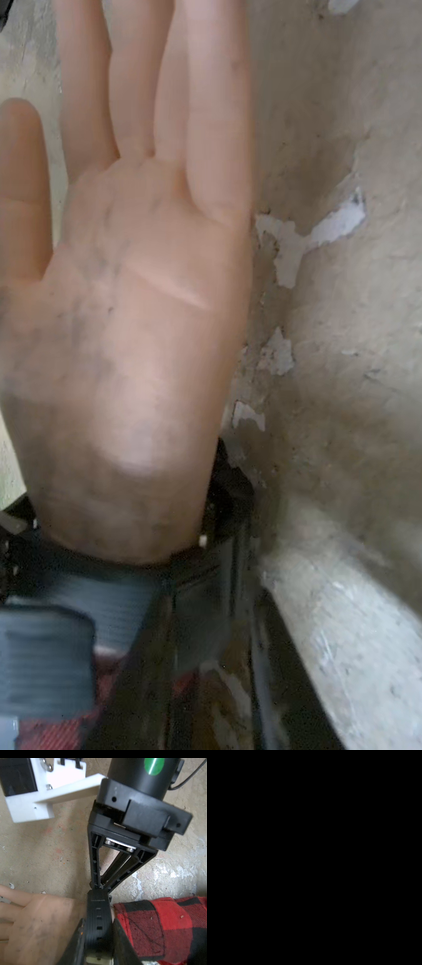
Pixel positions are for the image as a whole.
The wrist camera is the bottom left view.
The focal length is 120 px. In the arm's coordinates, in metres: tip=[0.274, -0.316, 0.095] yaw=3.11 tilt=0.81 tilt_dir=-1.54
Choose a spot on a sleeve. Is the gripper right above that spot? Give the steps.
Sleeve: pixel (187, 928)
Spot straight below the gripper: (100, 925)
Error right in the picture ~ 0.084 m
Error up in the picture ~ -0.006 m
Picture right, in the arm's axes = (cos(yaw), sin(yaw)) = (cos(3.11), sin(3.11)) = (-1.000, 0.032)
Picture up, in the arm's axes = (-sin(yaw), cos(yaw)) = (-0.032, -1.000)
Move = error right * picture right + error up * picture up = 0.084 * (-1.000, 0.032) + (-0.006) * (-0.032, -1.000) = (-0.084, 0.009) m
Target = tip + move = (0.274, -0.316) + (-0.084, 0.009) = (0.190, -0.307) m
Distance to move = sqrt((-0.084)**2 + 0.009**2) = 0.084 m
Lined up (within 0.02 m)? 0.084 >= 0.02, so no
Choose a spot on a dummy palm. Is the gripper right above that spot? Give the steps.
Dummy palm: pixel (43, 919)
Spot straight below the gripper: (100, 925)
Error right in the picture ~ -0.067 m
Error up in the picture ~ 0.000 m
Picture right, in the arm's axes = (cos(yaw), sin(yaw)) = (cos(3.11), sin(3.11)) = (-1.000, 0.032)
Picture up, in the arm's axes = (-sin(yaw), cos(yaw)) = (-0.032, -1.000)
Move = error right * picture right + error up * picture up = -0.067 * (-1.000, 0.032) + 0.000 * (-0.032, -1.000) = (0.067, -0.002) m
Target = tip + move = (0.274, -0.316) + (0.067, -0.002) = (0.341, -0.318) m
Distance to move = sqrt(0.067**2 + (-0.002)**2) = 0.067 m
Lined up (within 0.02 m)? 0.067 >= 0.02, so no
